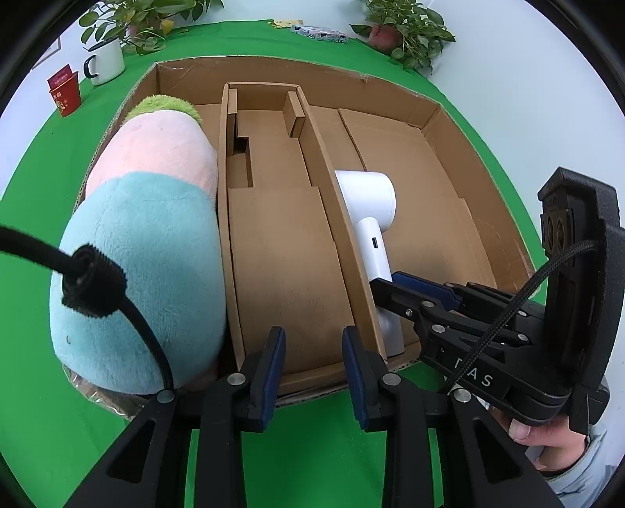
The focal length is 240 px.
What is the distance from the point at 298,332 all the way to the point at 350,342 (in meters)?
0.04

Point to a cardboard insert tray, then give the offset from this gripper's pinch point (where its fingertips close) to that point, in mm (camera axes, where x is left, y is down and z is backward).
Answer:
[281,254], offset (18, -44, -15)

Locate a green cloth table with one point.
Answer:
[58,390]

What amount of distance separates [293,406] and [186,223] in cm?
14.6

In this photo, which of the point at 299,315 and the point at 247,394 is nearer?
the point at 247,394

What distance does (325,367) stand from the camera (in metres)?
0.13

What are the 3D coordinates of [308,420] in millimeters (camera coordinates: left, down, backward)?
(3, 115, -159)

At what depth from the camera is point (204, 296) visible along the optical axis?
0.311 ft

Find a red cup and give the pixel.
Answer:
(65, 93)

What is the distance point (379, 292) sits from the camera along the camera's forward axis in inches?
6.15

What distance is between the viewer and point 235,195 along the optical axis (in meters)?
0.15

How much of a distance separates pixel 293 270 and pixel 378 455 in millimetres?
175

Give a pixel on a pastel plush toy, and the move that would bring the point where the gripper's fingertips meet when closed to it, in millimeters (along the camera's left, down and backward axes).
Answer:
[148, 242], offset (60, -45, 57)

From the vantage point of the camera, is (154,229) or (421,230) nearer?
(154,229)

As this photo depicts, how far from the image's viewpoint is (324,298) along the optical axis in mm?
143

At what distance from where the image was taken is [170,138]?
10.0 cm

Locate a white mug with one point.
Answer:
(105, 65)

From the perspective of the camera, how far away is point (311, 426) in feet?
0.52

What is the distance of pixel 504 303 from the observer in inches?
4.95

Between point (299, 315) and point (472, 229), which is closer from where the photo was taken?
point (299, 315)

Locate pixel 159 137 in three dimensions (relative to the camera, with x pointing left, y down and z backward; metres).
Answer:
(0.082, -0.071, -0.096)

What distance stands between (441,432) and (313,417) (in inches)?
4.80
